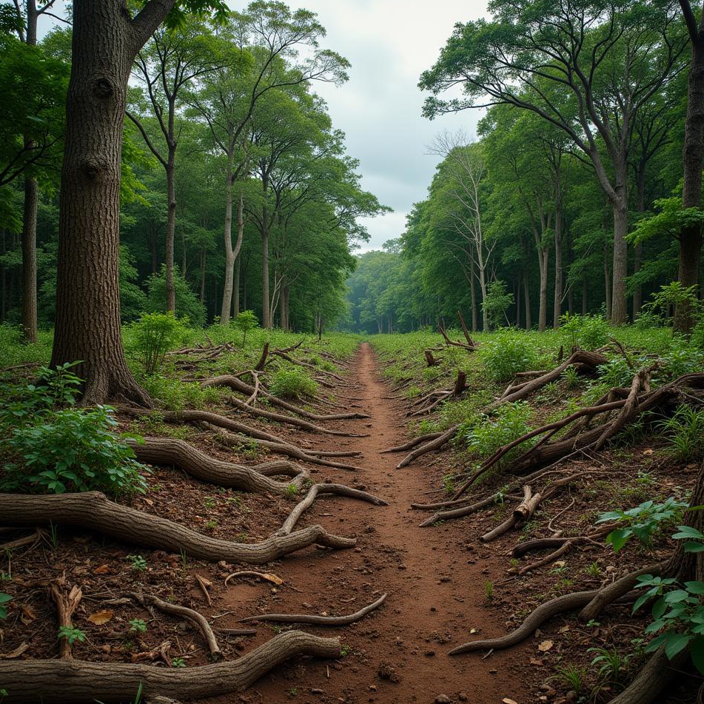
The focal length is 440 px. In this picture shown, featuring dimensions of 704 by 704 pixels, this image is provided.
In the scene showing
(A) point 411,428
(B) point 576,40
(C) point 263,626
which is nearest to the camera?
(C) point 263,626

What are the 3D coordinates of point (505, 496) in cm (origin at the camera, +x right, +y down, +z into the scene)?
(182, 171, 529)

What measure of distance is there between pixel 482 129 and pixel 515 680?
34392 mm

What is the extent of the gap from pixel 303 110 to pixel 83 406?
2560cm

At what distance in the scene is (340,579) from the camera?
420 cm

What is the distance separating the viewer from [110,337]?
232 inches

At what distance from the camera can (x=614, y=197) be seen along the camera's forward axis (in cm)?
1679

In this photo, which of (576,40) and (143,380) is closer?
(143,380)

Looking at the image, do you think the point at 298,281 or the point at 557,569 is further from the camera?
the point at 298,281

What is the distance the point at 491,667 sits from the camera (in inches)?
119

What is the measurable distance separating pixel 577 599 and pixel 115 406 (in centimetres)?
530

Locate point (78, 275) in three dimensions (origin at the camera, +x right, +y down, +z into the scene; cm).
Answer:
(-348, -97, 569)

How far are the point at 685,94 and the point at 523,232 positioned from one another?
15.5 metres

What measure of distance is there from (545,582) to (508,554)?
624mm

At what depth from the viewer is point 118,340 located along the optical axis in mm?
6005

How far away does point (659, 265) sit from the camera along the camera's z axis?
69.1ft

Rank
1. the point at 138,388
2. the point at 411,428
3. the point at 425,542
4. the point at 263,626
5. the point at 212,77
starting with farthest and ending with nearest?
the point at 212,77, the point at 411,428, the point at 138,388, the point at 425,542, the point at 263,626

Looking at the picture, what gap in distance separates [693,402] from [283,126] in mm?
24626

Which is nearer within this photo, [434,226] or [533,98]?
[533,98]

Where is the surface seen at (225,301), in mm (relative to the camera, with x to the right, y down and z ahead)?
(-6332, -2530, 22270)

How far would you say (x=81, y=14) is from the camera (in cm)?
575

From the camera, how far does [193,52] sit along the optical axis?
15.0 meters

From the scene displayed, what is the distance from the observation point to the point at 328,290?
130ft
